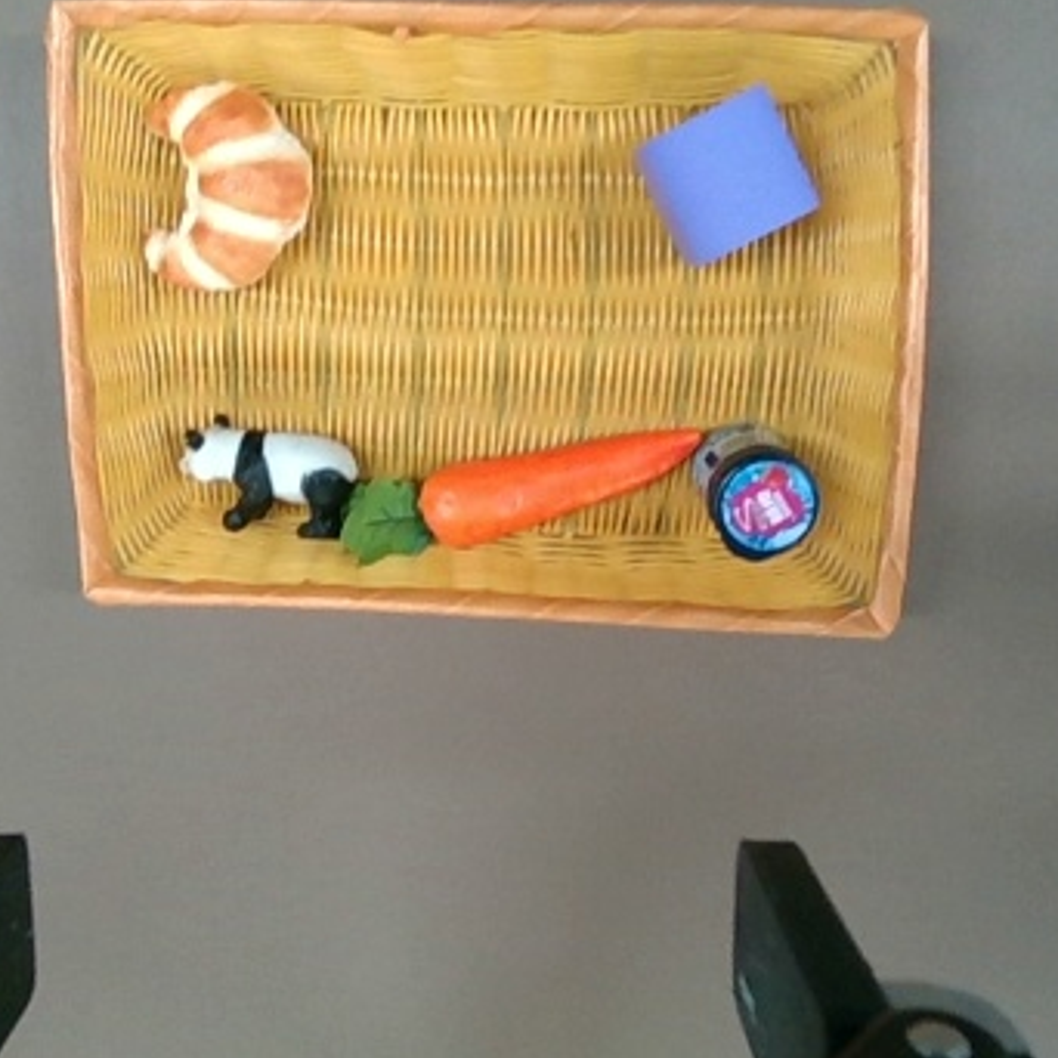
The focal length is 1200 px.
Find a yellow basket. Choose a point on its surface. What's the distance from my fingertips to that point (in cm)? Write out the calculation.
Where the fingertips would meet: pixel (383, 912), depth ≈ 16.4 cm
Yellow basket: pixel (481, 298), depth ≈ 61.4 cm
Forward = object depth - fingertip depth = 61.4 - 16.4 = 45.0 cm
Right of the fingertips ≈ 2.2 cm
Down from the fingertips ≈ -14.4 cm
Distance = √(forward² + right² + down²) = √(45.0² + 2.2² + (-14.4)²) = 47.3 cm
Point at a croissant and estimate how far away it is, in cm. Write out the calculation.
Position in the image: (245, 165)
Edges: (227, 289), (232, 85)
Apparent size = √((232 - 227)² + (289 - 85)²) = 204 px
Physical size ≈ 9.6 cm
Depth = focal length · physical size / apparent size = 1200 · 9.6 / 204 = 56.5 cm
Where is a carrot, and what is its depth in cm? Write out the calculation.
Position in the image: (505, 493)
Edges: (421, 516), (694, 448)
Apparent size = √((694 - 421)² + (516 - 448)²) = 281 px
Physical size ≈ 14.0 cm
Depth = focal length · physical size / apparent size = 1200 · 14.0 / 281 = 59.8 cm
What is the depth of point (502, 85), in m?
0.578
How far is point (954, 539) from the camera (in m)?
0.622
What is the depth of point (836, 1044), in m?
0.114
